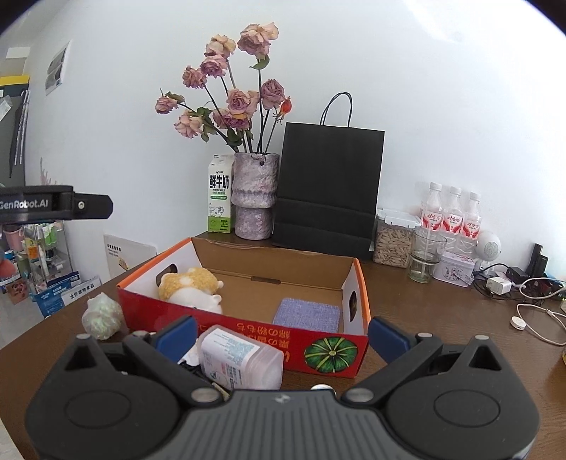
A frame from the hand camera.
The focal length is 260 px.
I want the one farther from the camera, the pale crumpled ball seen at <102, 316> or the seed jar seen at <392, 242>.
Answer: the seed jar
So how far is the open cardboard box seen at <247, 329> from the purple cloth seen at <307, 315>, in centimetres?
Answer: approx. 14.8 centimetres
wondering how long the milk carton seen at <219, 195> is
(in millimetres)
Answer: approx. 238 millimetres
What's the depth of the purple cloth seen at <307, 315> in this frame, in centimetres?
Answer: approx. 41.0 centimetres
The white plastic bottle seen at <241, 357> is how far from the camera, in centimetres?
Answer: approx. 23.6 centimetres
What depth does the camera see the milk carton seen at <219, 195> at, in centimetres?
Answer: approx. 75.1 centimetres
